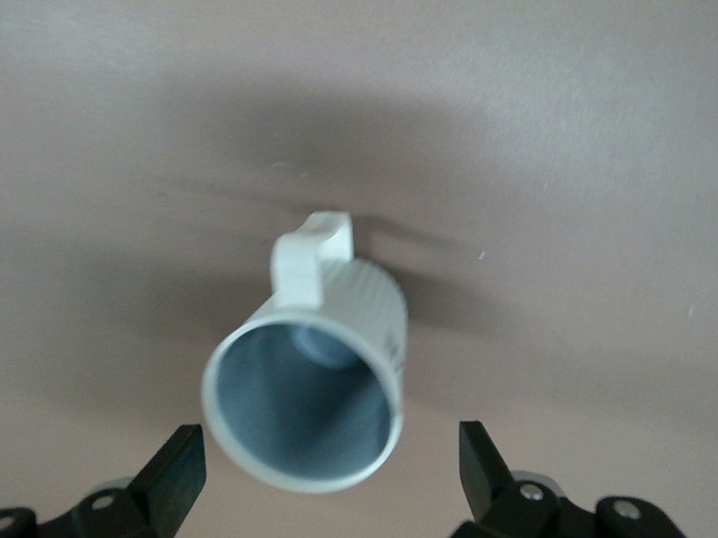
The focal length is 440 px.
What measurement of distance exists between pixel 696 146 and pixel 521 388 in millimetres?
157

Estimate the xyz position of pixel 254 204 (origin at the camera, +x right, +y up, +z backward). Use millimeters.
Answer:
(-63, 39, -253)

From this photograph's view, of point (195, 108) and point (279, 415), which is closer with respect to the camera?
point (279, 415)

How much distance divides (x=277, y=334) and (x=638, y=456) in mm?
235

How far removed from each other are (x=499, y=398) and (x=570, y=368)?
46mm

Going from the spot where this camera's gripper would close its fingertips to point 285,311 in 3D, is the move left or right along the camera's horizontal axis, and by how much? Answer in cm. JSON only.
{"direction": "left", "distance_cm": 1.9}

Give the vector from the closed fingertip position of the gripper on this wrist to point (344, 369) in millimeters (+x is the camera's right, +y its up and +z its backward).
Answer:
(1, -1, -102)

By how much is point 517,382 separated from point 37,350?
33.8cm

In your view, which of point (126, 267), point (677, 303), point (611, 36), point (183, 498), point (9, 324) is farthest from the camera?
point (9, 324)

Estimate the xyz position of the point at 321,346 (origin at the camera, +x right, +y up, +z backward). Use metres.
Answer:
(-0.025, -0.047, -0.267)

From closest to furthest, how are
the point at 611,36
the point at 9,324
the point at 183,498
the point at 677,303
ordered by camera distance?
the point at 183,498
the point at 611,36
the point at 677,303
the point at 9,324

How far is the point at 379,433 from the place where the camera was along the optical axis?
19.3cm

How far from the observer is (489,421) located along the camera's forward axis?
0.275m

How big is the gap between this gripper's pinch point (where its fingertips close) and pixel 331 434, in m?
0.053

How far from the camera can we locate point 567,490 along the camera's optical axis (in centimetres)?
28.3

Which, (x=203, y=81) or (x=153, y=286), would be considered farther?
(x=153, y=286)

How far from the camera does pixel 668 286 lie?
23.0cm

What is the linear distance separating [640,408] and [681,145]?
5.95 inches

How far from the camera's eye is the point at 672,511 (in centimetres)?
27.5

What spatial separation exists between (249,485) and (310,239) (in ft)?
0.786

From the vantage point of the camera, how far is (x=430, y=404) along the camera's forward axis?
0.278 metres

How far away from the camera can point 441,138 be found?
22.5cm

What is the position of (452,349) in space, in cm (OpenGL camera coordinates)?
(5.5, -4.7, -26.3)

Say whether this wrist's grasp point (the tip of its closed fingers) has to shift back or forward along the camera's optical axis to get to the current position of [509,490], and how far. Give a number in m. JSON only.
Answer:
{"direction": "back", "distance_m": 0.058}

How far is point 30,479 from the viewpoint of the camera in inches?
14.34

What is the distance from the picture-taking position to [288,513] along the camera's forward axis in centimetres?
33.0

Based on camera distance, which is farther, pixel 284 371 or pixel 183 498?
pixel 284 371
